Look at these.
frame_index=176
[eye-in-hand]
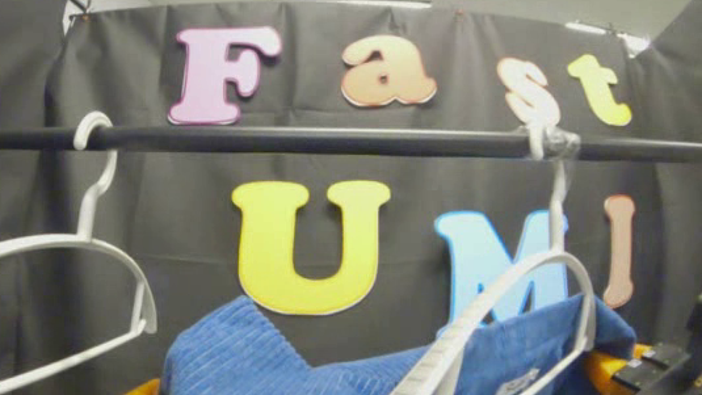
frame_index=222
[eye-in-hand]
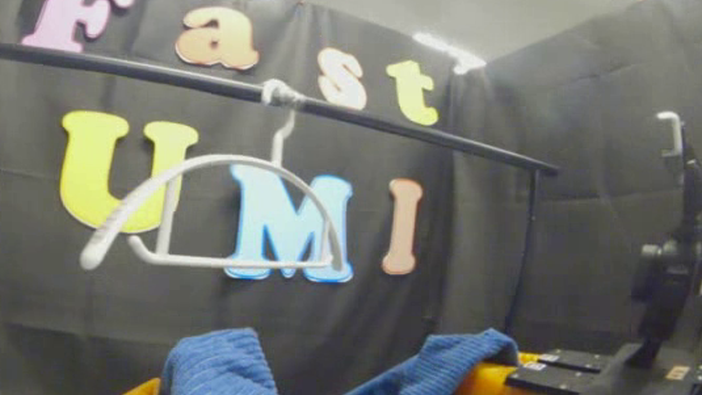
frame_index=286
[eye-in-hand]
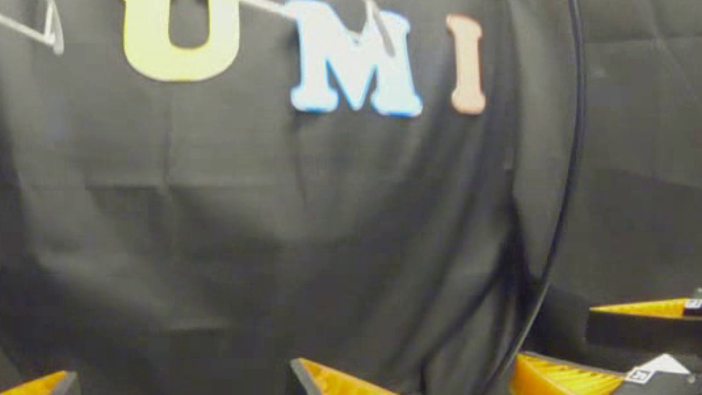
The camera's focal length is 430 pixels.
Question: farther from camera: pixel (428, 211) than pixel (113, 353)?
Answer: yep

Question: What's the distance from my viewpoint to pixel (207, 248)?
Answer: 76.9 cm or so.

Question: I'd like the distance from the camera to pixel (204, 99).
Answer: That's 80.1 cm.

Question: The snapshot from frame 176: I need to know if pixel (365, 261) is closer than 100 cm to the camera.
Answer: yep

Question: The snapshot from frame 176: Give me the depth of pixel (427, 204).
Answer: That's 89.4 cm.

